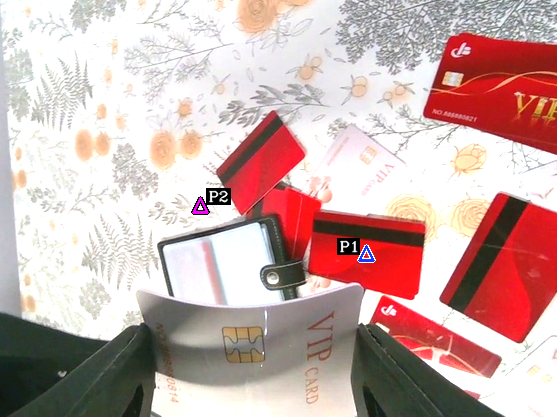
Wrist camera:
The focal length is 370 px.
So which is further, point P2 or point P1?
point P2
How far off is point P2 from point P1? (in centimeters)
17.3
